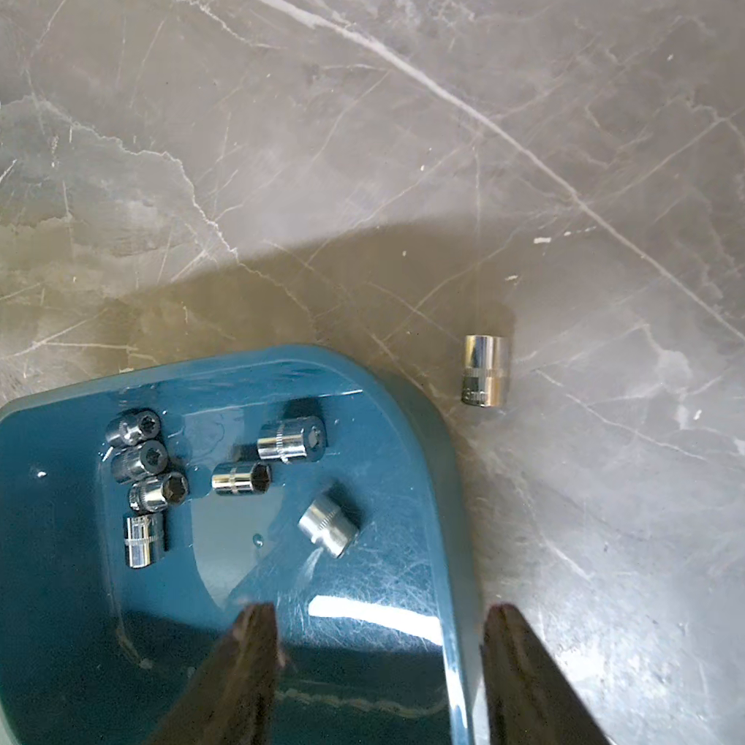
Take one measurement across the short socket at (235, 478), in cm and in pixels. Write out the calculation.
True size ≈ 3.1 cm
Edge pixels: (211, 478), (270, 478)
Apparent size = 270 − 211 = 59 px
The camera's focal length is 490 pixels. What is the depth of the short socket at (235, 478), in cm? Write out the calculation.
Depth = focal length × true size / apparent size = 490 × 3.1 / 59 = 25.7 cm
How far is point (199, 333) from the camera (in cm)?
27.1
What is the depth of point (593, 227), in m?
0.187
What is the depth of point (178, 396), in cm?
26.5
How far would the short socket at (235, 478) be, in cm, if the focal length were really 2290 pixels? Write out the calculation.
Depth = focal length × true size / apparent size = 2290 × 3.1 / 59 = 120.3 cm
